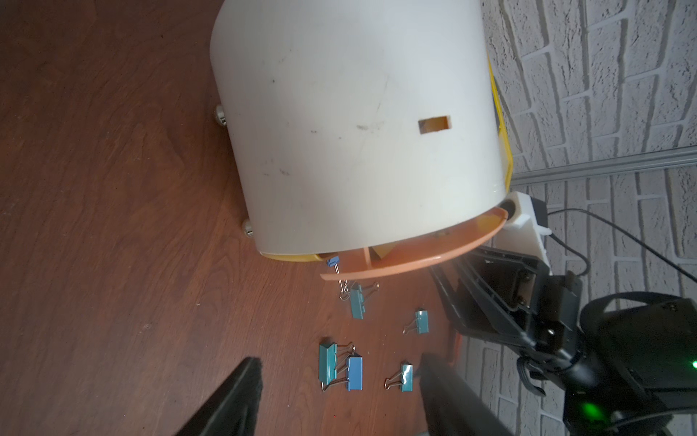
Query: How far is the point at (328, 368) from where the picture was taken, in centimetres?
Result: 37.5
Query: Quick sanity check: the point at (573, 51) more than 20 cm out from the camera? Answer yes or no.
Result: Yes
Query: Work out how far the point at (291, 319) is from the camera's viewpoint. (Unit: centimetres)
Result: 34.6
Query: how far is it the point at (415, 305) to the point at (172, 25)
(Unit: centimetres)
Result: 60.0
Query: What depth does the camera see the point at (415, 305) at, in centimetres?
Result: 57.0
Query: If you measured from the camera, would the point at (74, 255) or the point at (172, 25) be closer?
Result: point at (74, 255)
